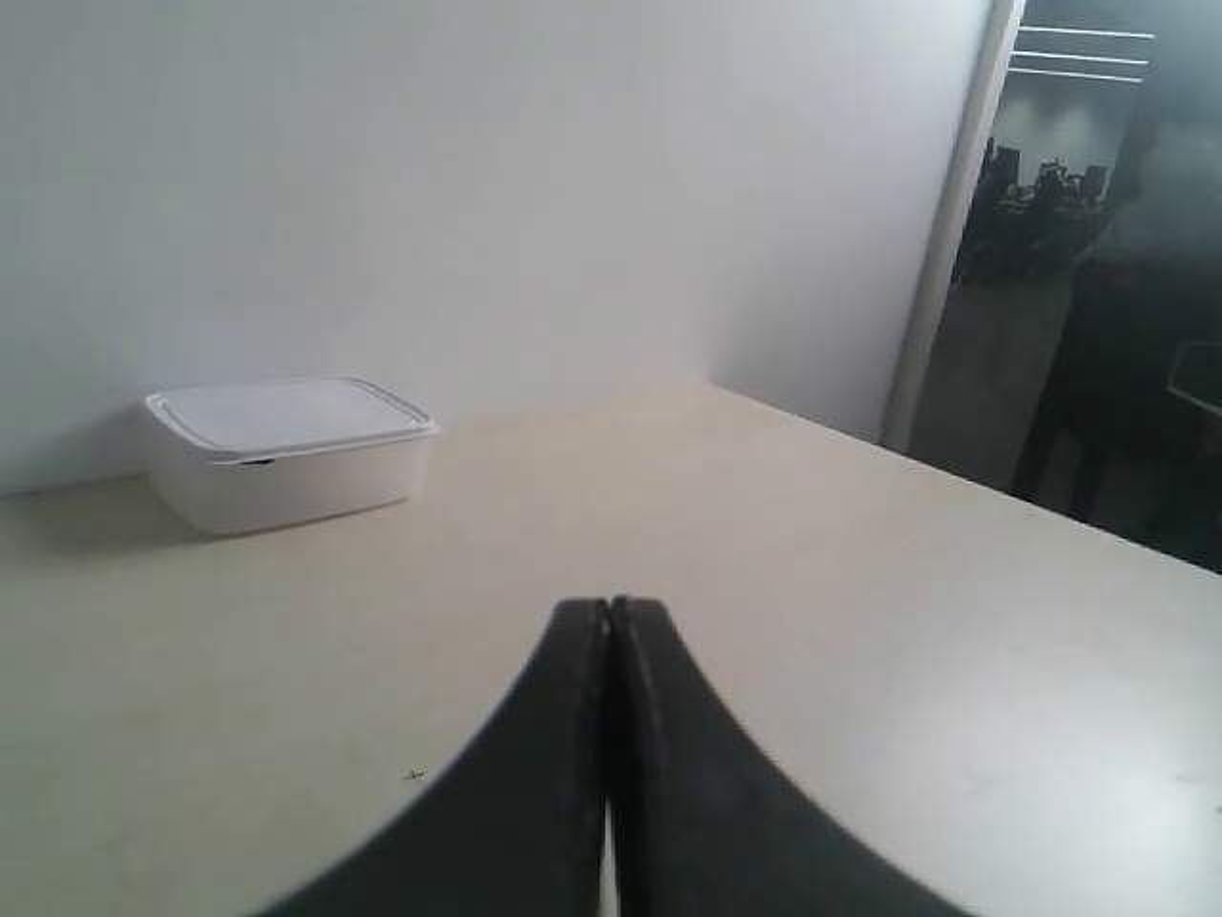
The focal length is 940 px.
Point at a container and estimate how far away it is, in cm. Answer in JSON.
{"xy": [285, 447], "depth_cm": 62.7}
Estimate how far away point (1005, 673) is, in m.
0.608
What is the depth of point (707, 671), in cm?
55.8
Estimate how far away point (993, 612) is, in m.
0.689
